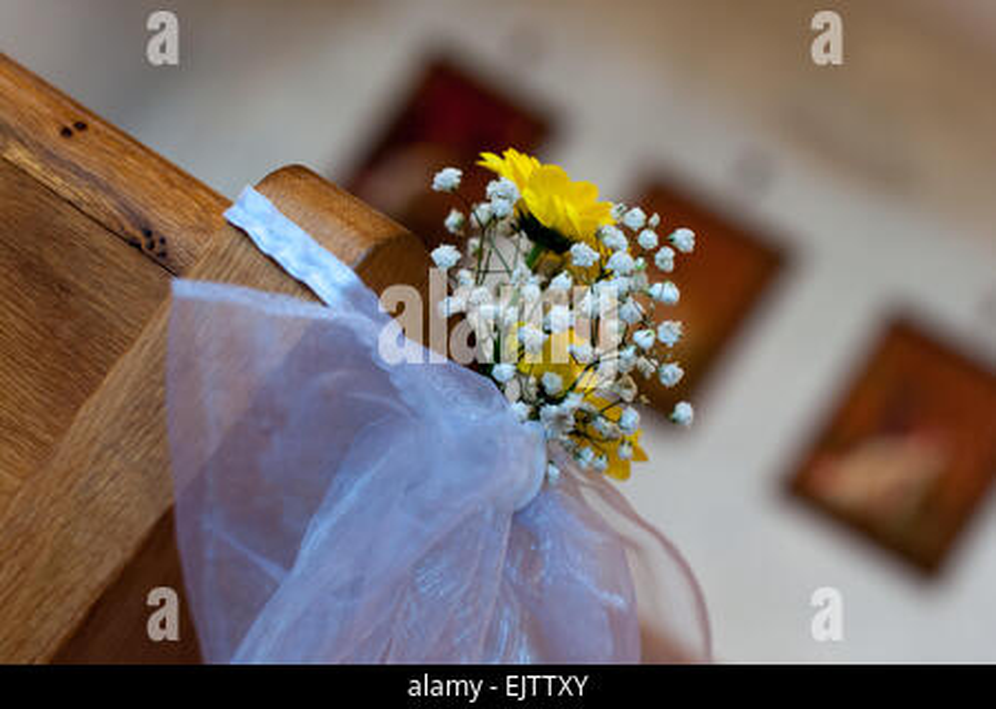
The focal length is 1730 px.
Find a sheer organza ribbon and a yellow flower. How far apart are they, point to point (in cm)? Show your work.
Sheer organza ribbon: pixel (388, 497), depth ≈ 66.5 cm
Yellow flower: pixel (552, 198), depth ≈ 73.1 cm
Gap across the image ≈ 13.8 cm
Depth gap = 73.1 − 66.5 = 6.6 cm
Straight-line distance = √(gap across the image² + depth gap²) = √(13.8² + 6.6²) = 15.3 cm
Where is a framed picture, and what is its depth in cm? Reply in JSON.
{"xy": [707, 284], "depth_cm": 272.6}
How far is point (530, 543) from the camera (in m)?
0.70
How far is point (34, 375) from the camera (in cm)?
72.7
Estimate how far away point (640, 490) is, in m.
2.65
